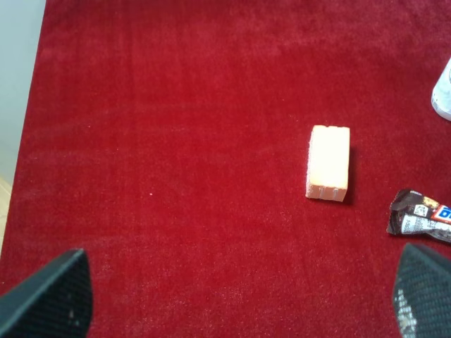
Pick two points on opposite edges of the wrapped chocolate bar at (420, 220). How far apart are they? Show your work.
Real size: about 3.2 cm
Edge pixels: (419, 233), (424, 196)
Size in the image = sqrt((424 - 419)^2 + (233 - 196)^2) = 37 px
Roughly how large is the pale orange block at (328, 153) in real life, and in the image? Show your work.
Real size: about 7.0 cm
Edge pixels: (325, 200), (330, 126)
Size in the image = sqrt((330 - 325)^2 + (200 - 126)^2) = 74 px
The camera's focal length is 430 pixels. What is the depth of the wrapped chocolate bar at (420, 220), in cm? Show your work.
Distance from the camera = focal length * real size / size in the image = 430 * 3.2 / 37 = 37.2 cm
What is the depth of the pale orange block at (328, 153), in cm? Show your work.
Distance from the camera = focal length * real size / size in the image = 430 * 7.0 / 74 = 40.7 cm
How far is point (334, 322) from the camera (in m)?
0.338
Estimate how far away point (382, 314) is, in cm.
34.0
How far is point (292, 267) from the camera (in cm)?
36.2
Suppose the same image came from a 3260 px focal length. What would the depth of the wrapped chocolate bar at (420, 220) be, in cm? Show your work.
Distance from the camera = focal length * real size / size in the image = 3260 * 3.2 / 37 = 281.9 cm
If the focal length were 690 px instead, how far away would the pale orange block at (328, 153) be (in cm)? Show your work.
Distance from the camera = focal length * real size / size in the image = 690 * 7.0 / 74 = 65.3 cm
